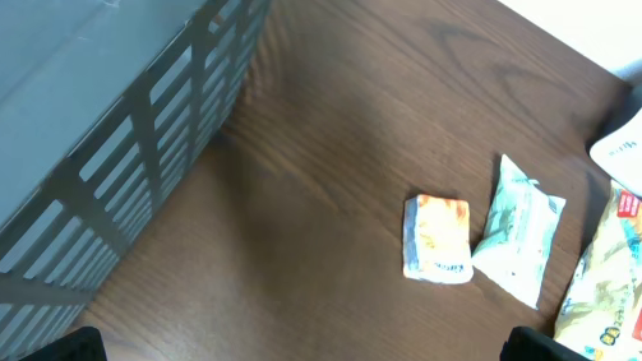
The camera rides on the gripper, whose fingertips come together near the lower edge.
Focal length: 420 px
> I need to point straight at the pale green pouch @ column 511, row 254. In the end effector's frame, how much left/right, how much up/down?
Right 7.3 inches, down 5.0 inches
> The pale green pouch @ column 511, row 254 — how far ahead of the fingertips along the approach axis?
Approximately 9.3 inches
